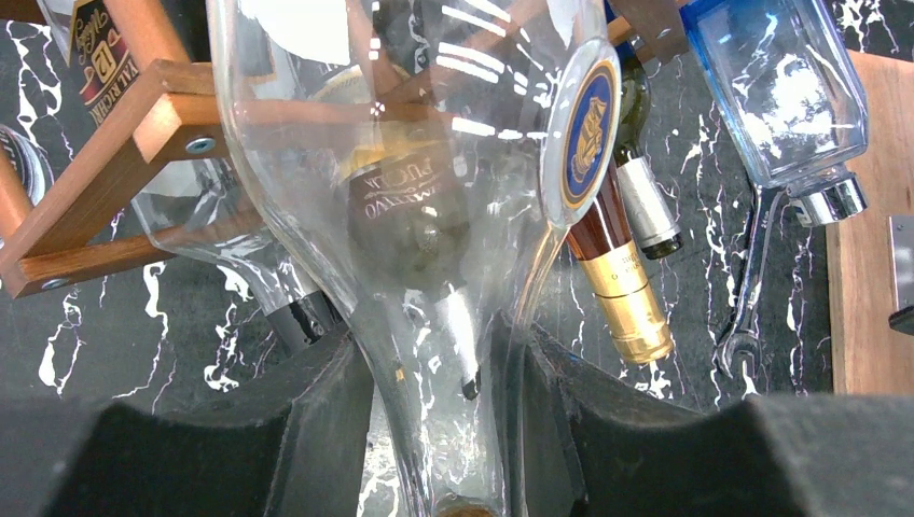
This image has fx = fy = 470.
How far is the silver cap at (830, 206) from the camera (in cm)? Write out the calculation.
True span ≈ 2.0 cm
Edge pixels: (824, 188), (835, 220)
Span in the image = sqrt((835 - 824)^2 + (220 - 188)^2) = 34 px
Depth = focal length * true span / span in the image = 470 * 2.0 / 34 = 27.6 cm
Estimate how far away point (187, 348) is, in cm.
32.0
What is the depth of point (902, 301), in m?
0.458
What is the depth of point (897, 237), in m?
0.463
